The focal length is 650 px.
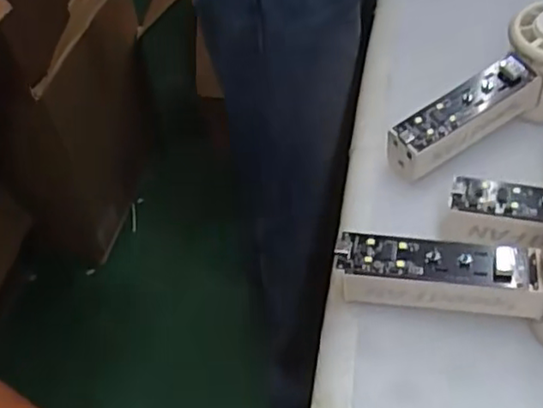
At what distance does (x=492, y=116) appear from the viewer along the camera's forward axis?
0.411 meters

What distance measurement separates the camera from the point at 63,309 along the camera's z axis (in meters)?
1.251

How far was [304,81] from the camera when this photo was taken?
2.224 ft

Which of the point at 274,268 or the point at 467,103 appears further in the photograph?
the point at 274,268

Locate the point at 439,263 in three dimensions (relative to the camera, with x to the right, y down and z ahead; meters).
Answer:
(0.083, 0.030, 0.324)

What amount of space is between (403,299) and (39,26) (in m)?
0.902

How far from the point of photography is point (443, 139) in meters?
0.392

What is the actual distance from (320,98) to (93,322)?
77.7cm

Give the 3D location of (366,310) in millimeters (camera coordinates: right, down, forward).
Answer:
(52, 58, 353)

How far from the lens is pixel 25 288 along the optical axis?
1.222 metres

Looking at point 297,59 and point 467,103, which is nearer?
point 467,103

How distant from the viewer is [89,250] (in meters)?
1.243

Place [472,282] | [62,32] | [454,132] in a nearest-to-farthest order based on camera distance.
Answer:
[472,282] → [454,132] → [62,32]

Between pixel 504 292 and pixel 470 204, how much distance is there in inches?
2.26

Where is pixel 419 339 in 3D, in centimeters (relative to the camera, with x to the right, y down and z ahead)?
(7.9, 7.3, 35.1)

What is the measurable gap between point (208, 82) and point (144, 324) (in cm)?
49.5

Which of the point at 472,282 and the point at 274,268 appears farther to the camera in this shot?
the point at 274,268

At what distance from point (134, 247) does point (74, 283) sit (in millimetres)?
138

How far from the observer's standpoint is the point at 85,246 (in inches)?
48.68

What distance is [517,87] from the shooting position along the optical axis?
0.406m

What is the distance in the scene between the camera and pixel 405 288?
1.087 ft

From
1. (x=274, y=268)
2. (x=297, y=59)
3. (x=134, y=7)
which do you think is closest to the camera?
(x=297, y=59)

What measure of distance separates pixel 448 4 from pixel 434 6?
0.46 inches
